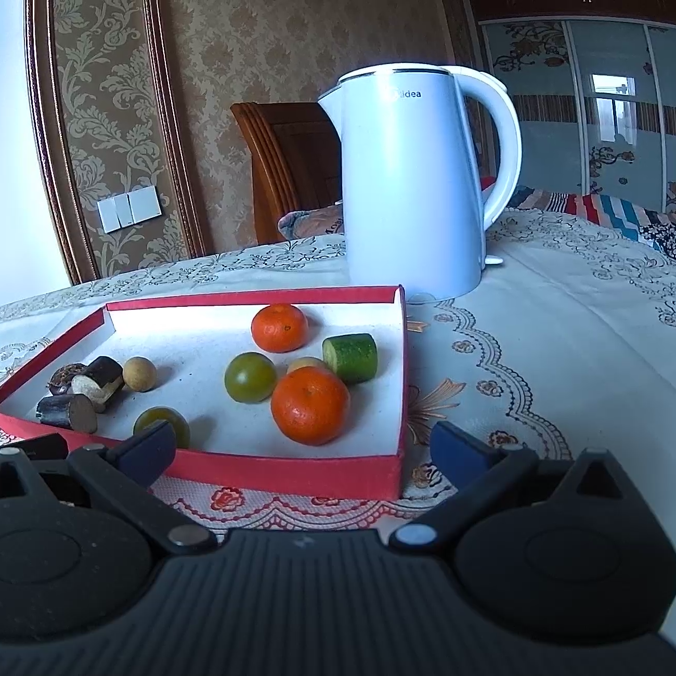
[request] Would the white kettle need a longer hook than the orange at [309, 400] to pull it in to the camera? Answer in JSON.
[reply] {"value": "yes"}
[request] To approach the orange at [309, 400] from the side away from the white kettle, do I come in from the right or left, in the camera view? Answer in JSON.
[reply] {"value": "left"}
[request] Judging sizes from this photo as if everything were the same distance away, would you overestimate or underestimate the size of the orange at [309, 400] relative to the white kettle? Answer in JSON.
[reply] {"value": "overestimate"}
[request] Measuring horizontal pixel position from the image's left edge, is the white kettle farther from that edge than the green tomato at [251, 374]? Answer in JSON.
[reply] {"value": "yes"}
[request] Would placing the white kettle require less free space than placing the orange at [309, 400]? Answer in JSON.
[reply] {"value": "no"}
